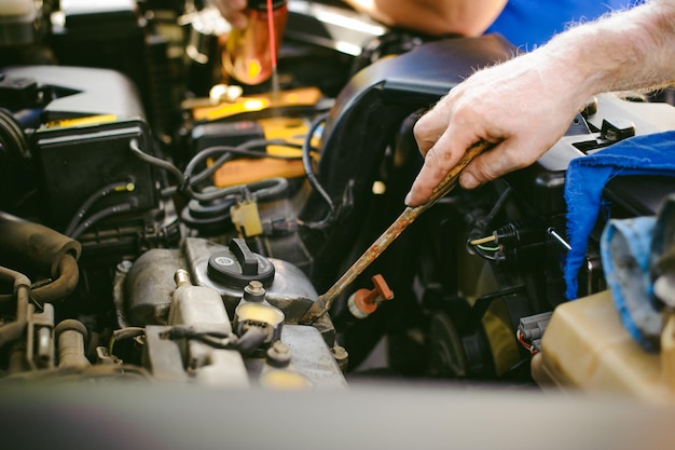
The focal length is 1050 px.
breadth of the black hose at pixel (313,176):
0.01 m
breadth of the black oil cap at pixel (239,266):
0.06 m
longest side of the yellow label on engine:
0.08 m
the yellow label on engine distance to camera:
1.18 m
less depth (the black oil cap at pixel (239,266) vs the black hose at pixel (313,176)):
the black oil cap
